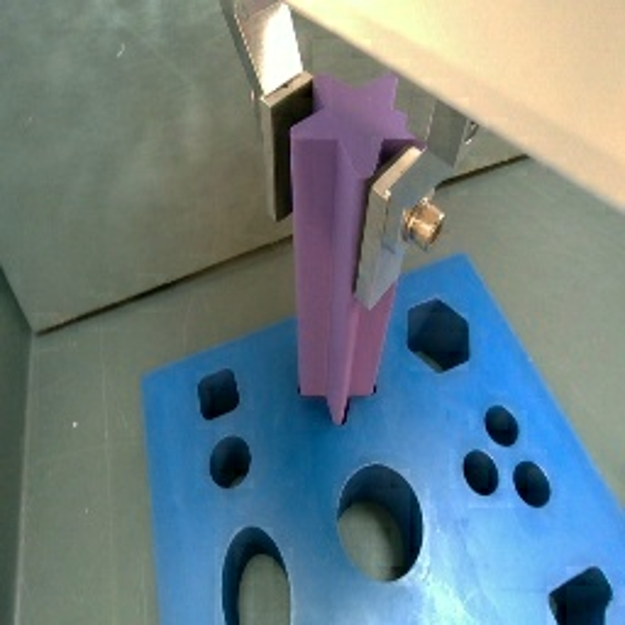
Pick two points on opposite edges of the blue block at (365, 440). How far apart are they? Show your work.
True size ≈ 24.0 cm
Endpoints: (147, 440), (577, 440)
Size in the image = 577 - 147 = 430 px
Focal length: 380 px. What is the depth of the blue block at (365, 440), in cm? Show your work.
Distance from the camera = focal length * true size / size in the image = 380 * 24.0 / 430 = 21.2 cm
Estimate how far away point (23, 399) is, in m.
0.280
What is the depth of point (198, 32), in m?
0.301
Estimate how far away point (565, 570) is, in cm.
18.1
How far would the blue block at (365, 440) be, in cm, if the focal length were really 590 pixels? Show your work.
Distance from the camera = focal length * true size / size in the image = 590 * 24.0 / 430 = 32.9 cm
